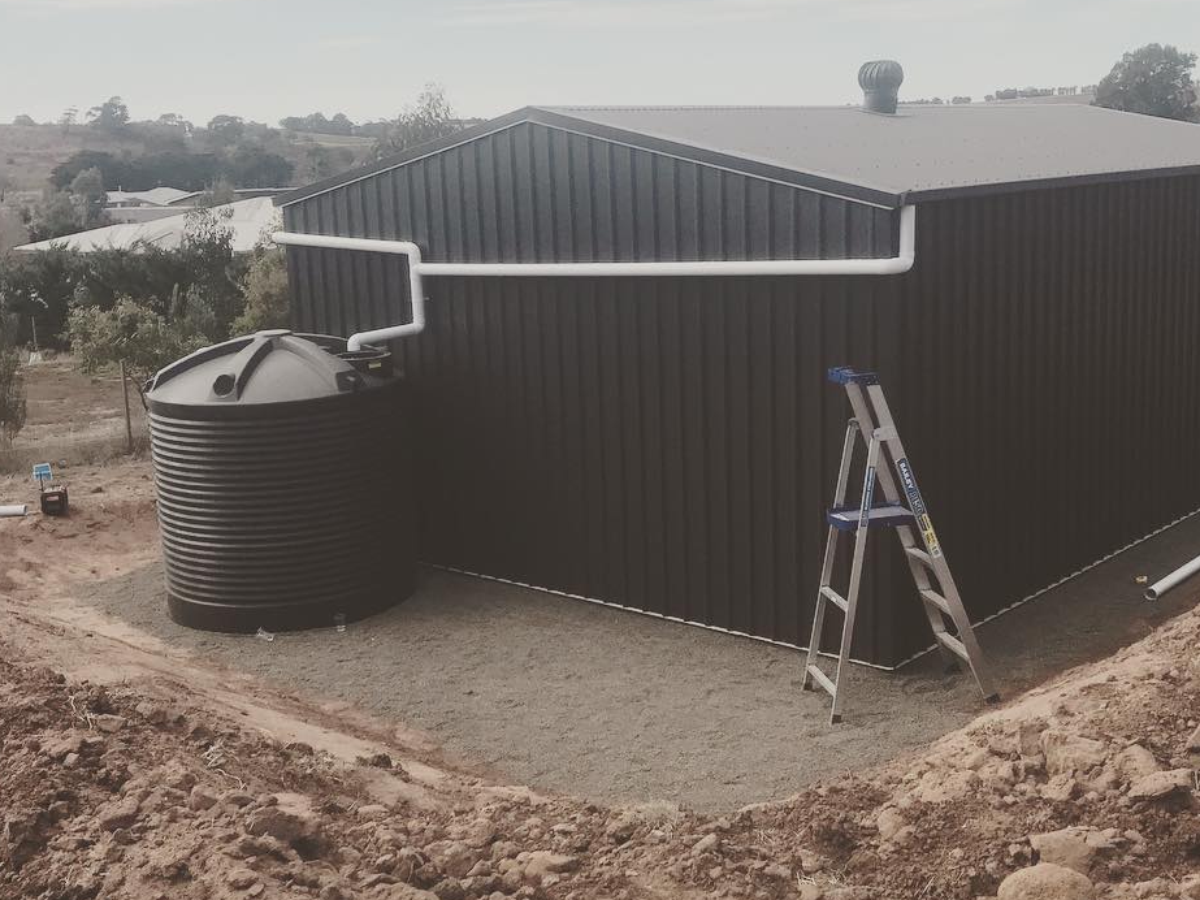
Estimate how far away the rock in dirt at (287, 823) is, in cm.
564.8
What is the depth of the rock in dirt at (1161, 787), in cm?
554.3
